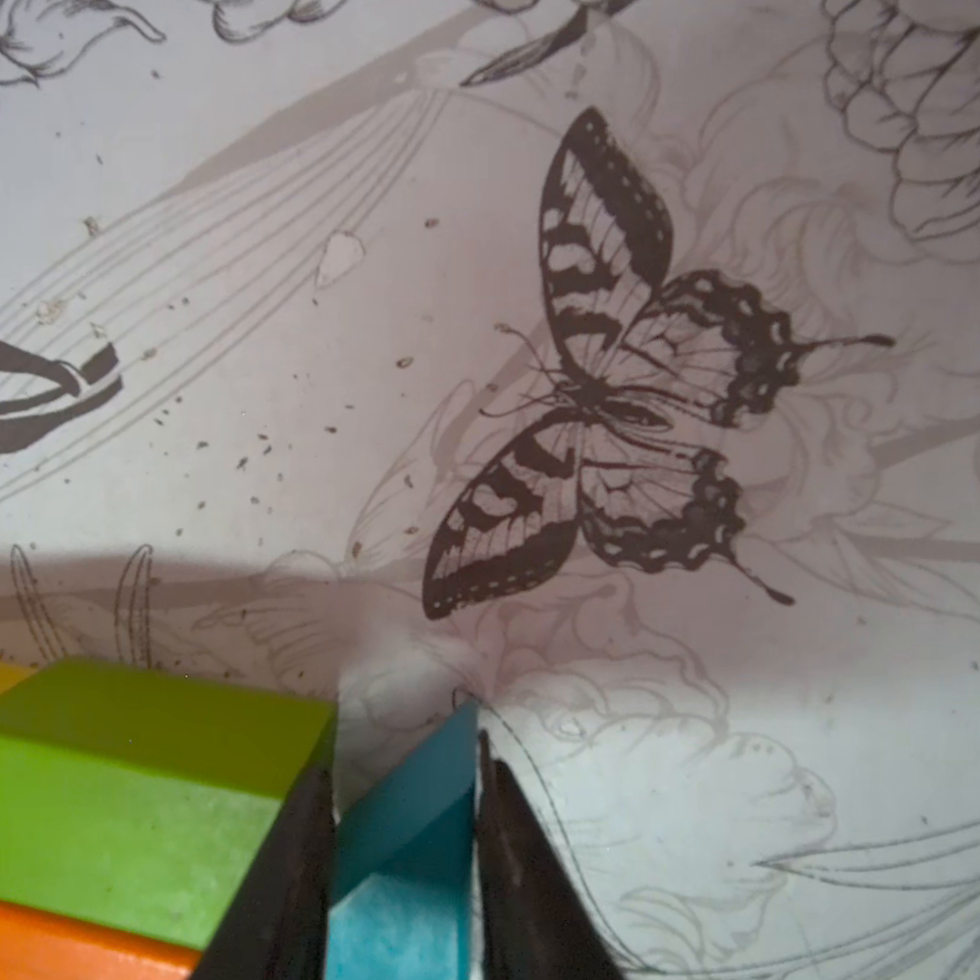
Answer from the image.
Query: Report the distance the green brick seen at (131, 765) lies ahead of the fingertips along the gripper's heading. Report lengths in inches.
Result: 0.2 inches from the fingertips.
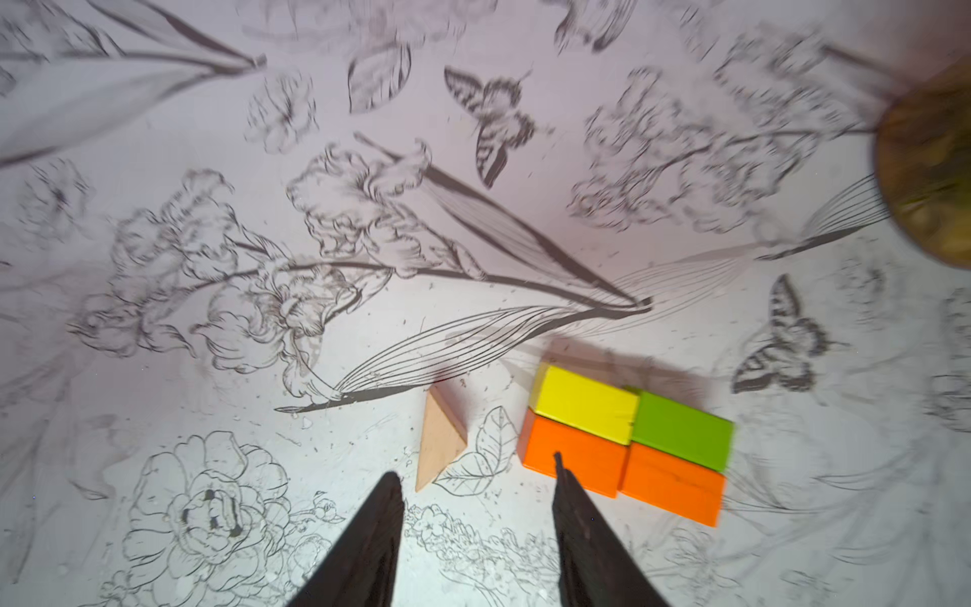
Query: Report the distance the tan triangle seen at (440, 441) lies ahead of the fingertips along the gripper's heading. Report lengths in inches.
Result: 3.8 inches from the fingertips.
